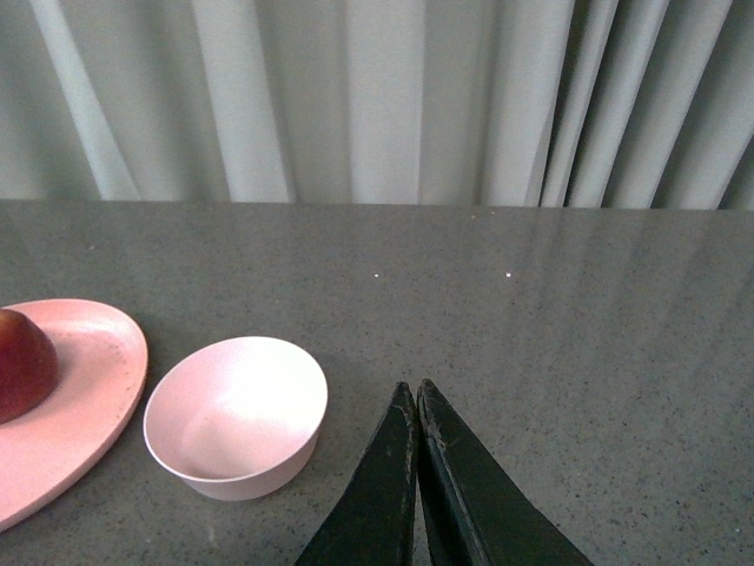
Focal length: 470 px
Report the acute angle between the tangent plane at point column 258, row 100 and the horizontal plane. 87 degrees.
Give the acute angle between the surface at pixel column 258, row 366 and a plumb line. 24 degrees.
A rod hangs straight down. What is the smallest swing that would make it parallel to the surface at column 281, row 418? 80 degrees.
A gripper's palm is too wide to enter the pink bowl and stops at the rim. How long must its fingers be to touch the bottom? 4 cm.
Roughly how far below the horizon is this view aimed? 35 degrees.
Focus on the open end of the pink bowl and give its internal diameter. 11 cm.
